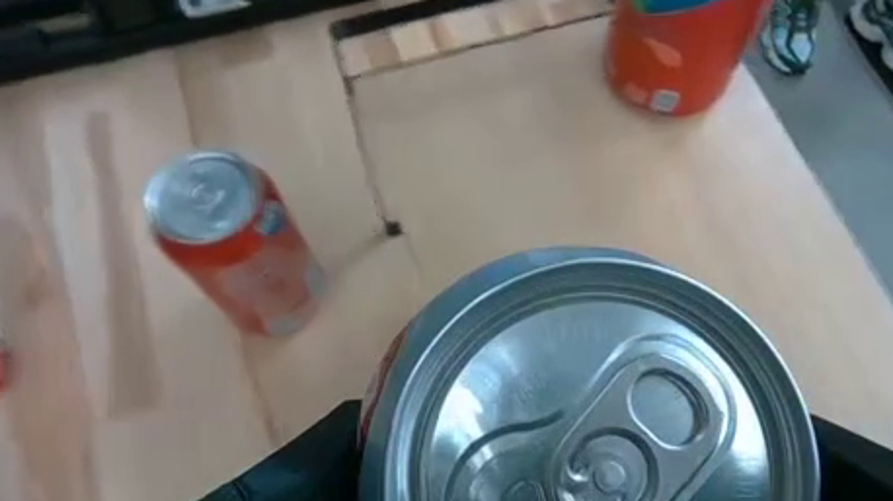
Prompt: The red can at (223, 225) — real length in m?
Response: I'd guess 0.119 m.

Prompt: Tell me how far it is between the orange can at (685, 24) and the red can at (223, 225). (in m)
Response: Approximately 0.229 m.

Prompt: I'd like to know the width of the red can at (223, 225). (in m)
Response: roughly 0.060 m

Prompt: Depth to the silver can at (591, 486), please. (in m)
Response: Looks like 0.076 m.

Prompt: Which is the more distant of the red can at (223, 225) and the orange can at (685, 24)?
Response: Farther: the red can

